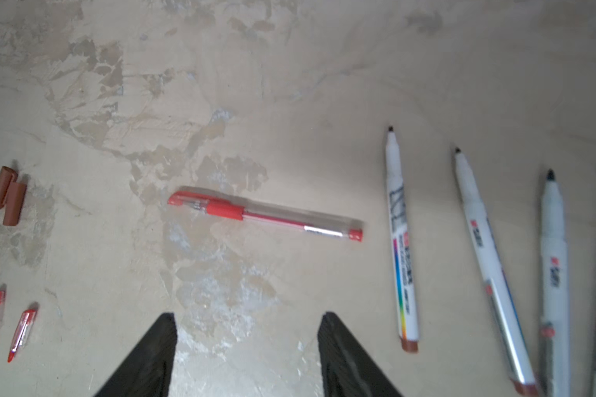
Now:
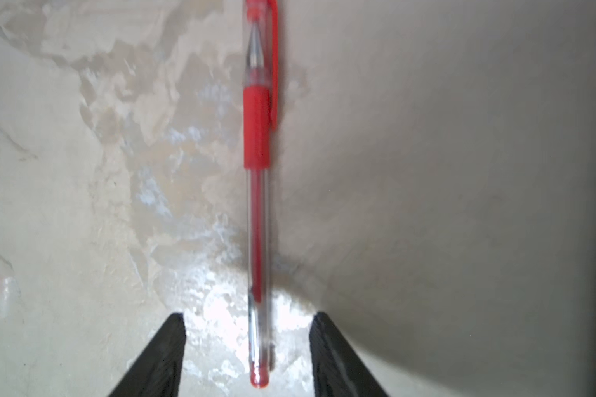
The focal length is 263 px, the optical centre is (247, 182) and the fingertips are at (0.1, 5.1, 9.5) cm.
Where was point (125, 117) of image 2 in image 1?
[162, 189]
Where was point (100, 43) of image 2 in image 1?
[147, 146]
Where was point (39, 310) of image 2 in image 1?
[78, 327]
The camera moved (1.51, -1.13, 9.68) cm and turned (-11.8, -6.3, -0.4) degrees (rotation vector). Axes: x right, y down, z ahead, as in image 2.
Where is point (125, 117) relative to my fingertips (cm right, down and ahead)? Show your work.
In image 1: (162, 189)
Lens distortion: small
Corrected for the turn = (162, 189) rotated by (11.8, 6.3, 0.4) degrees = (192, 134)
Parallax in x = 192 - 125 = 67 px
Pixels from centre = 192 - 247 = -55 px
Depth = (focal length · move right - pixels from centre · move ahead) / parallax = (263 · 1.51 - (-55) · 9.68) / 67 = (397.13 - (-532.4)) / 67 = 929.53 / 67 = 13.9 cm
Right of the camera ≈ -6.4 cm
Down from the camera ≈ -3.2 cm
Offset = (right, down, depth) - fingertips = (-6.4, -3.2, 13.9) - (0.1, 5.1, 9.5) = (-6.5, -8.3, 4.4) cm
Would the fingertips close on that exact spot? no
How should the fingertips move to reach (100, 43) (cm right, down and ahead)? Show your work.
In image 1: (147, 146)
Lens distortion: small
Corrected for the turn = (147, 146) rotated by (11.8, 6.3, 0.4) degrees = (175, 90)
Parallax in x = 175 - 100 = 75 px
Pixels from centre = 175 - 247 = -72 px
Depth = (focal length · move right - pixels from centre · move ahead) / parallax = (263 · 1.51 - (-72) · 9.68) / 75 = (397.13 - (-696.96)) / 75 = 1094.09 / 75 = 14.6 cm
Right of the camera ≈ -8.2 cm
Down from the camera ≈ -7.2 cm
Offset = (right, down, depth) - fingertips = (-8.2, -7.2, 14.6) - (0.1, 5.1, 9.5) = (-8.3, -12.3, 5.1) cm
Would the fingertips close on that exact spot? no
